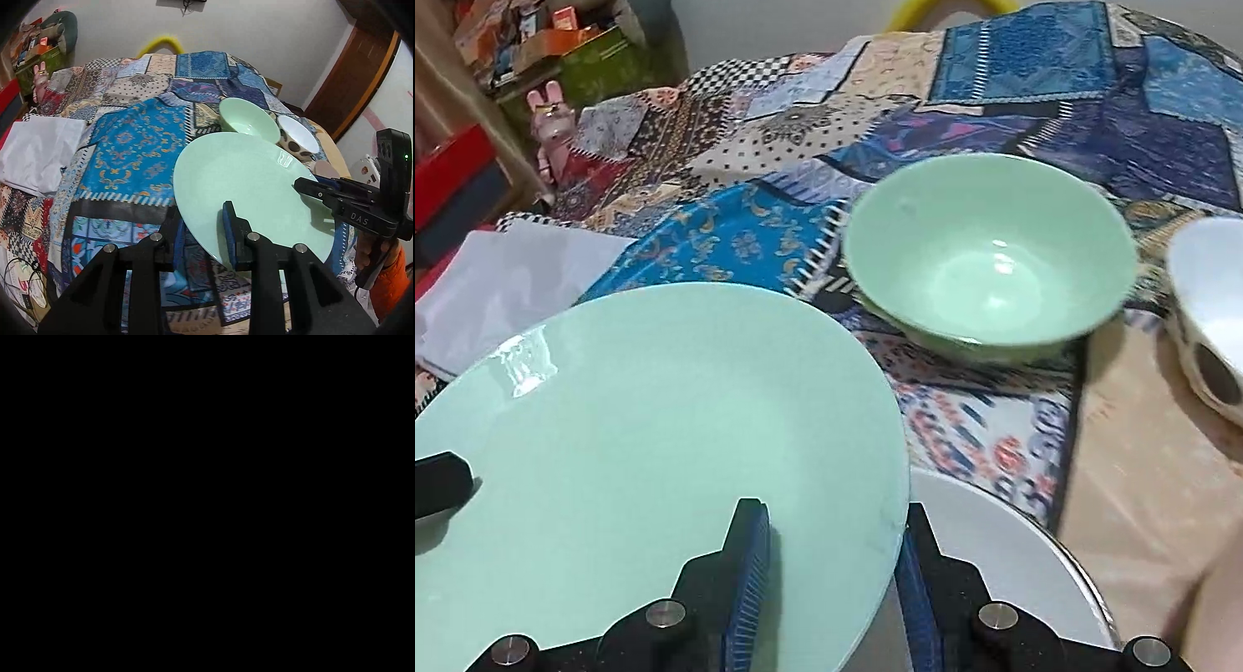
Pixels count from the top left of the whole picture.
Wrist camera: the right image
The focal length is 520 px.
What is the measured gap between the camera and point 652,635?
6.6cm

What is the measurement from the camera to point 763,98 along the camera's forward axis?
70.4 cm

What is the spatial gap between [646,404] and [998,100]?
1.982ft

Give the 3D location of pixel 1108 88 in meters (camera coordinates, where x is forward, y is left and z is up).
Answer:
(0.495, -0.325, 0.302)

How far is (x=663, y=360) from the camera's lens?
0.17 meters

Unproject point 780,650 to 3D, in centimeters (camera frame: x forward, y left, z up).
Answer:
(9.1, 1.0, -6.4)

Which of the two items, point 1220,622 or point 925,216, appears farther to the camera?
point 925,216

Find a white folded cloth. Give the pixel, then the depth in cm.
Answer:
(506, 291), 64.9 cm

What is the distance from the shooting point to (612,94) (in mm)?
1363

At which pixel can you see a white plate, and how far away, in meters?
(1006, 566), 0.152 meters

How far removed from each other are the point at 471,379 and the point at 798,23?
1601mm

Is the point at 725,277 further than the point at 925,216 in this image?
Yes

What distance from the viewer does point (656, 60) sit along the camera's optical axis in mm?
1485

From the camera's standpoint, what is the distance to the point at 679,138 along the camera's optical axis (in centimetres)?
92.6

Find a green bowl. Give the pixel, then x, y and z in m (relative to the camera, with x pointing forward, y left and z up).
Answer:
[989, 258], at (0.290, -0.094, 0.047)

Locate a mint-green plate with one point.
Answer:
[638, 441]

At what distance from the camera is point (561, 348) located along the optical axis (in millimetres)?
177

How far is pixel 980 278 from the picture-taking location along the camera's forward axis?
282mm

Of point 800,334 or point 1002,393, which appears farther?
point 1002,393

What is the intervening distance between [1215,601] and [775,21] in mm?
1728

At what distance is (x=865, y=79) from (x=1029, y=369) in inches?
23.88
